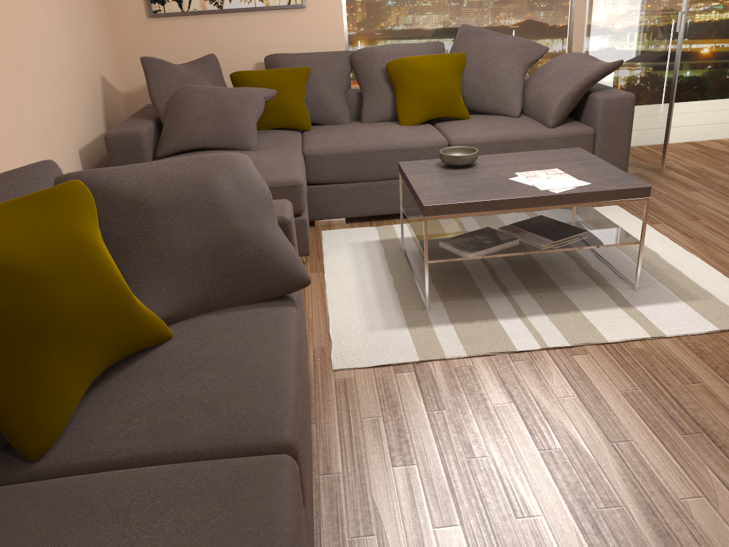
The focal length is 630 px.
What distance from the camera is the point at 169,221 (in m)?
2.04

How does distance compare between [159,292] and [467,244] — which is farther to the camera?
[467,244]

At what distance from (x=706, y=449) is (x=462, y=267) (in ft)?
5.68

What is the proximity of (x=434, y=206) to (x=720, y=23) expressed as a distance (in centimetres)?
800

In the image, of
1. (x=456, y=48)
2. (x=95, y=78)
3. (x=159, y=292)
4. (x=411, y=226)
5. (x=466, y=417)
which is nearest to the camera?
(x=159, y=292)

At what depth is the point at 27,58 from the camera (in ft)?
11.6

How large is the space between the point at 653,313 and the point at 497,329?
0.76m

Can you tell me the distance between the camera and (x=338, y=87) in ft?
16.2

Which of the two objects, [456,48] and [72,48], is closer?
[72,48]

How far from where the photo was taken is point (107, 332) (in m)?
1.66

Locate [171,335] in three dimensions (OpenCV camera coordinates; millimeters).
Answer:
(-577, 186, 1886)

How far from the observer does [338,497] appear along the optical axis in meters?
2.06

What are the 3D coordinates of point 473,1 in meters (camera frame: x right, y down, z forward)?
(0.92, -2.29, 5.33)

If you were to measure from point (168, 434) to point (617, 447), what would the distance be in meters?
1.53

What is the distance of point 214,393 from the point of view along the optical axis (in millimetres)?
1648

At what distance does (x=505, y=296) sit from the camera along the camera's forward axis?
3.28 m

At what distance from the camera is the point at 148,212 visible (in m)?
2.03

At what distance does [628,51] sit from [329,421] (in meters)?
4.31

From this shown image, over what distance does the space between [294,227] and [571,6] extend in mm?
4167

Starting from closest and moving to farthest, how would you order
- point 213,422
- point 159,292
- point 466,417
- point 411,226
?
point 213,422, point 159,292, point 466,417, point 411,226

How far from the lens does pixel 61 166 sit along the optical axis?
388 cm

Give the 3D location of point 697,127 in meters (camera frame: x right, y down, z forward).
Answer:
(3.46, -1.52, 6.56)

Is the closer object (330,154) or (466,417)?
(466,417)
